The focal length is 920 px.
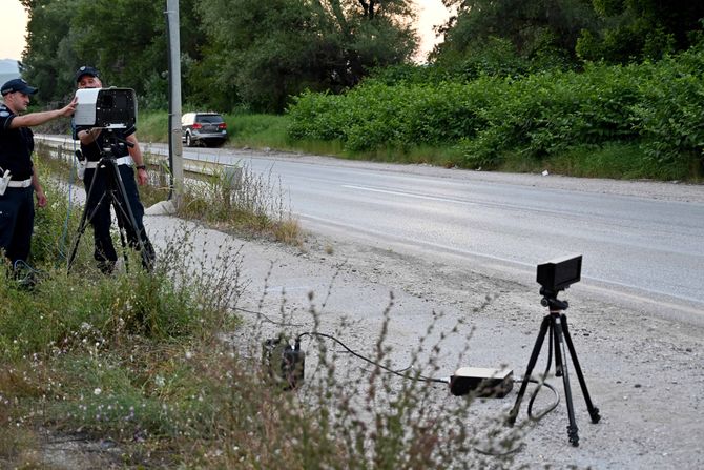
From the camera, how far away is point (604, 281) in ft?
29.7

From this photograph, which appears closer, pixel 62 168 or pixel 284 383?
pixel 284 383

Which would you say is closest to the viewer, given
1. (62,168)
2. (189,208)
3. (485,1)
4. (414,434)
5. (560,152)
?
(414,434)

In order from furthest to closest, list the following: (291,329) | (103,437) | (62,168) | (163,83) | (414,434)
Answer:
1. (163,83)
2. (62,168)
3. (291,329)
4. (103,437)
5. (414,434)

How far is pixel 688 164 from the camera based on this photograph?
19.0m

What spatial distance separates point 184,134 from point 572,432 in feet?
143

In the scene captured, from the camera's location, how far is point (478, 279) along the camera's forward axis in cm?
921

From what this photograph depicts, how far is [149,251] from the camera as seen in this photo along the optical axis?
7.27m

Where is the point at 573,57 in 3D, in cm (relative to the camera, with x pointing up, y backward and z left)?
(764, -3978, -951)

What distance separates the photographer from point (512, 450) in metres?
3.93

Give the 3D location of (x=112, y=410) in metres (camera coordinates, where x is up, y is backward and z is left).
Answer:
(-0.88, -4.65, 1.20)

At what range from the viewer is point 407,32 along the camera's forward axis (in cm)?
4916

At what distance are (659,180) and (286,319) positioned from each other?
14.3 m

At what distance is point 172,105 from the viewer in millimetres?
14086

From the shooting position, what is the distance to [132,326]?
19.7 feet

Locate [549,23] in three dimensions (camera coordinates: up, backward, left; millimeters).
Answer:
(9605, -42062, -8960)

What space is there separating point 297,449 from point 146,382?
244 cm

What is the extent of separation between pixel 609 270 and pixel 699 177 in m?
10.3

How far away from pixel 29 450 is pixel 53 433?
313 mm

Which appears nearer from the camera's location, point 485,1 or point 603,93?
point 603,93

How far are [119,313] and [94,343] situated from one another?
25 cm

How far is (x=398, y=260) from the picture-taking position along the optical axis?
10.5m

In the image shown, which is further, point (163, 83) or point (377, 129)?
point (163, 83)
